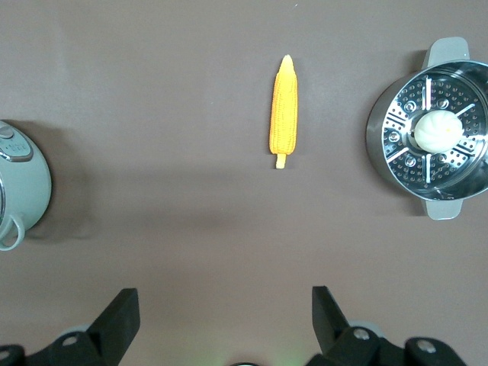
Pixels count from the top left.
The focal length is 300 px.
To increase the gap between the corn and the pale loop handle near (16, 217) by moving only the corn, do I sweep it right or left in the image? Right
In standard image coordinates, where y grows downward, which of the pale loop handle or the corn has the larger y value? The pale loop handle
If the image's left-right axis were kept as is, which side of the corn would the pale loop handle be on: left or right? Left
